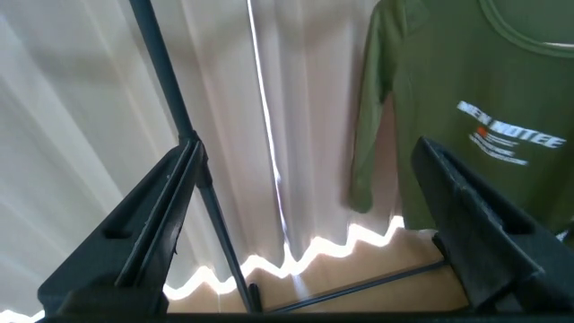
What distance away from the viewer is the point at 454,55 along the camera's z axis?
0.366 m

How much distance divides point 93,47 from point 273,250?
0.727m

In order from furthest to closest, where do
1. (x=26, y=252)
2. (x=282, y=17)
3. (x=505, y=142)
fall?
1. (x=26, y=252)
2. (x=282, y=17)
3. (x=505, y=142)

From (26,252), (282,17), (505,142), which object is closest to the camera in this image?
(505,142)

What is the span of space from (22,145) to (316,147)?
58.5 cm

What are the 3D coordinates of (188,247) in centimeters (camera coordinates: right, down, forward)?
(-27.6, 24.6, 83.8)

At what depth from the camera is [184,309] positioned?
95.1 cm

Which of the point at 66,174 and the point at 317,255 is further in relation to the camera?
the point at 317,255

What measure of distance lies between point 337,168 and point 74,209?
631mm

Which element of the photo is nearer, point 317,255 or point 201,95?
point 201,95

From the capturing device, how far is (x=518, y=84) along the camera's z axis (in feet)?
1.096

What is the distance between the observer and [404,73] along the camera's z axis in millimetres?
425

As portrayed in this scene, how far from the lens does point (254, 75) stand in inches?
21.77

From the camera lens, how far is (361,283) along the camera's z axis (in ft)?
3.183

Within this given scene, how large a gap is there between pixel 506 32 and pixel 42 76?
64.7 centimetres

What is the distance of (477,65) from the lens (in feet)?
1.159

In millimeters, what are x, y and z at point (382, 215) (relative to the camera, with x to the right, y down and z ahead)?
(309, 170, 919)

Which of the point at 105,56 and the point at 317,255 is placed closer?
the point at 105,56

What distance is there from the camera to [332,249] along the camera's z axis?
98.9cm

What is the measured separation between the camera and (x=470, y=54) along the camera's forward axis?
35.2 centimetres

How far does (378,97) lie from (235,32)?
0.871 feet

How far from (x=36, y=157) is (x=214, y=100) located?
13.94 inches

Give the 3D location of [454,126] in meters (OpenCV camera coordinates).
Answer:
(0.247, -0.051, 0.421)
